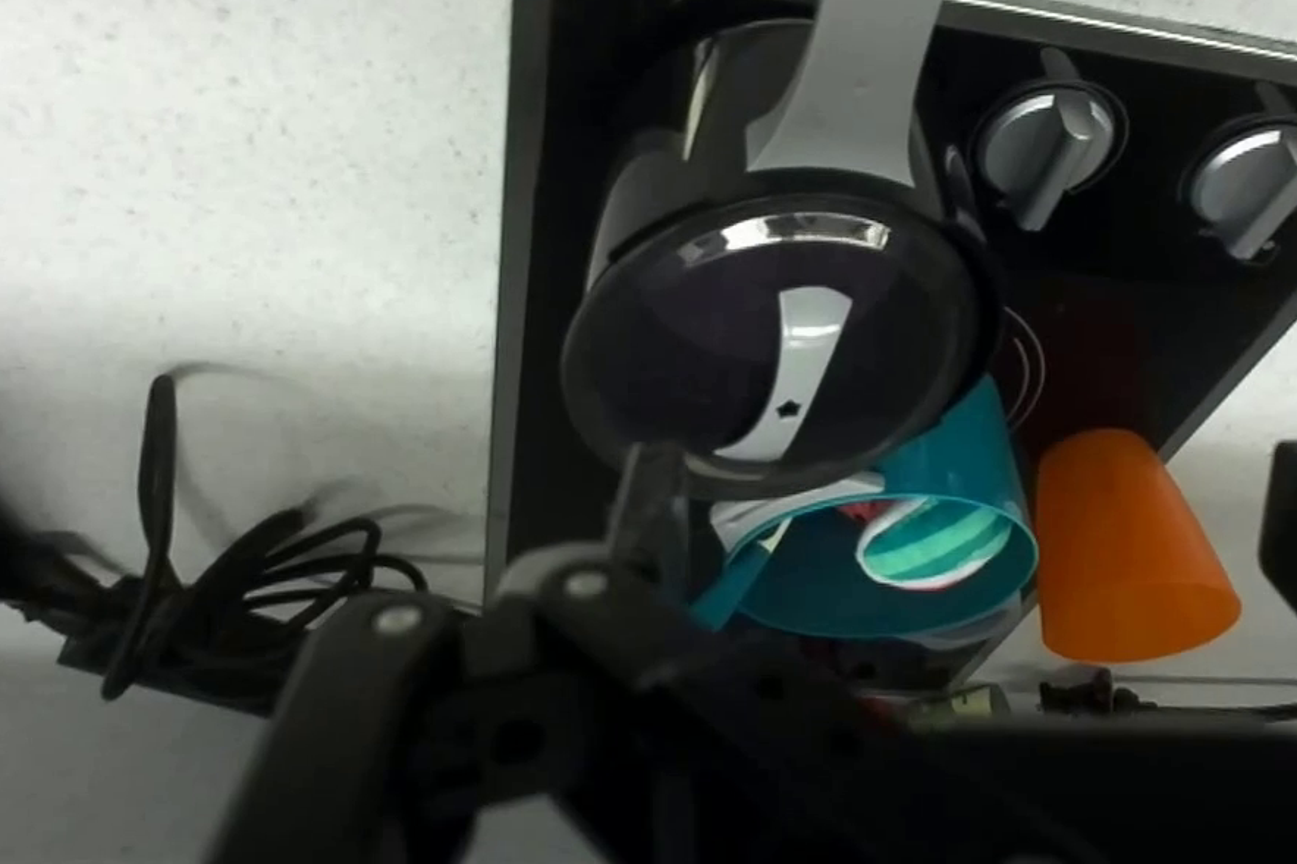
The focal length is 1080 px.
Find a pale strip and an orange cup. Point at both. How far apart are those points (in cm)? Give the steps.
Pale strip: at (804, 358), depth: about 27.0 cm
Orange cup: at (1124, 558), depth: about 41.5 cm
Difference across the image: about 15.2 cm
Depth difference = 41.5 - 27.0 = 14.5 cm
Distance = sqrt(difference across the image^2 + depth difference^2) = sqrt(15.2^2 + 14.5^2) = 21.0 cm
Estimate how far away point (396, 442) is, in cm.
46.9
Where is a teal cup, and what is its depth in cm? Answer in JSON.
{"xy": [957, 446], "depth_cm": 36.3}
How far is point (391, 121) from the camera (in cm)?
33.5
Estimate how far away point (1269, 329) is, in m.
0.42
